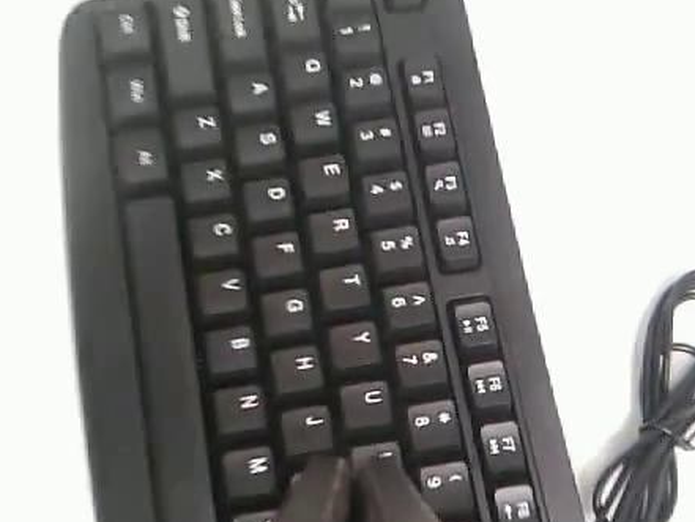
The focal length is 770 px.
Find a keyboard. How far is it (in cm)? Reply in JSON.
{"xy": [301, 287], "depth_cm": 24.9}
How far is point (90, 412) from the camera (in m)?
0.24
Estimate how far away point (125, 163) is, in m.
0.26
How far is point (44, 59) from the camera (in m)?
0.28
